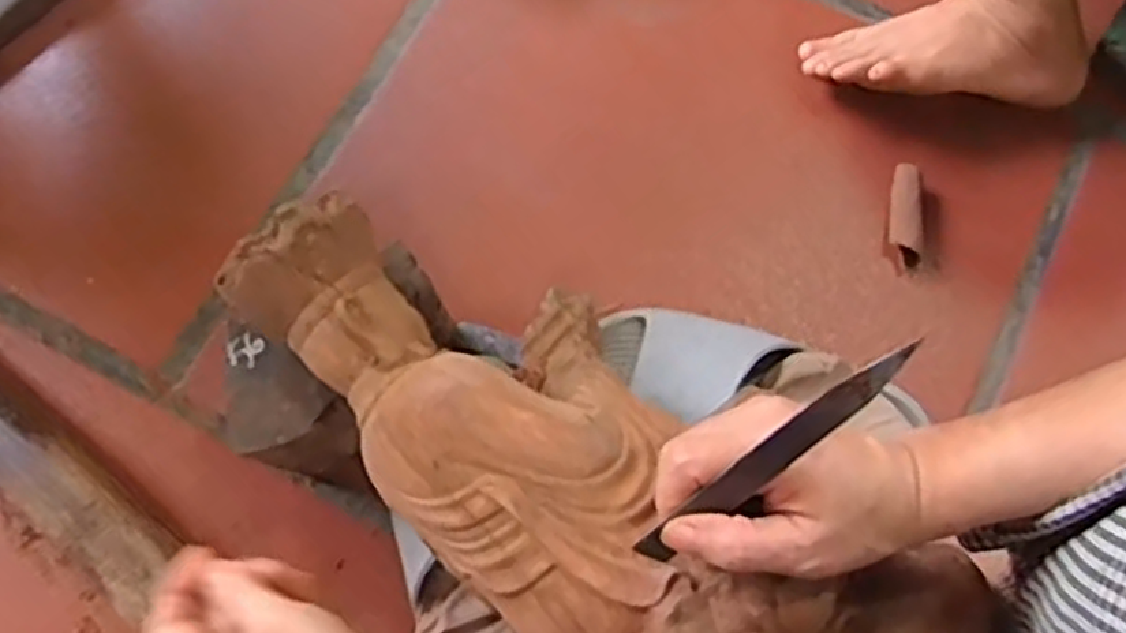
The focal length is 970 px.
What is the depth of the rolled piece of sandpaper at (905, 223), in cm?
72.9
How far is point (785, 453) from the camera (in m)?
0.390
